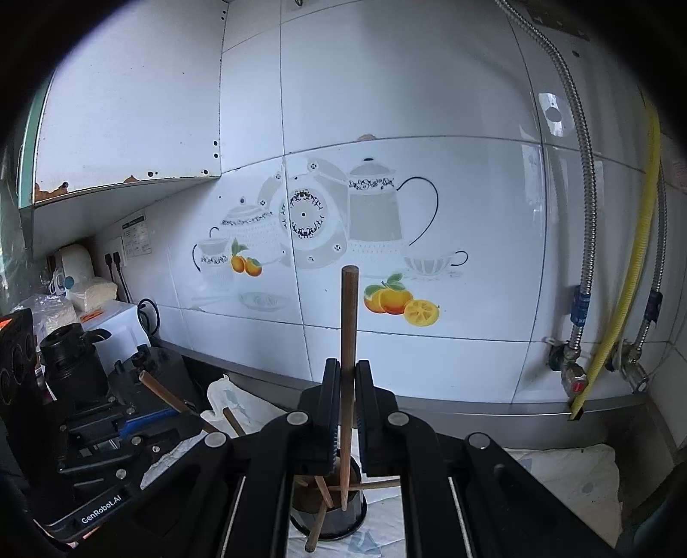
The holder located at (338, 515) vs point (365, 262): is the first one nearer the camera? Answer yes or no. yes
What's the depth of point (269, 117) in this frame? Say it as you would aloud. thirty centimetres
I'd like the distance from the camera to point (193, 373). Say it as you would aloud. fifty-two centimetres
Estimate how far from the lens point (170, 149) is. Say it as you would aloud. twenty-six centimetres
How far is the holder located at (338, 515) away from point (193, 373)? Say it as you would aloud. forty-seven centimetres
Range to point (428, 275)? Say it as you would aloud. thirty-one centimetres
